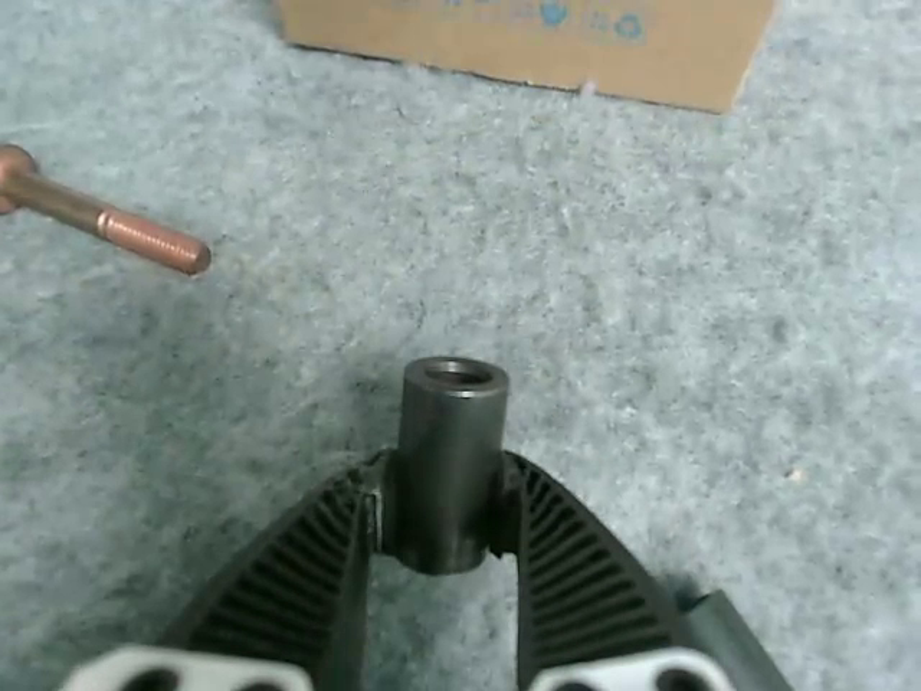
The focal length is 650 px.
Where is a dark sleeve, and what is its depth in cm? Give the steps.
Location: (454, 439)
Endpoints: (426, 573), (461, 357)
Span in the image = sqrt((461 - 426)^2 + (573 - 357)^2) = 219 px
Actual span: about 3.9 cm
Depth = focal length * actual span / span in the image = 650 * 3.9 / 219 = 11.6 cm
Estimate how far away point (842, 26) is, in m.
0.232
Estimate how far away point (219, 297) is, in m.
0.177
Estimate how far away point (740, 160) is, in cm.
20.0
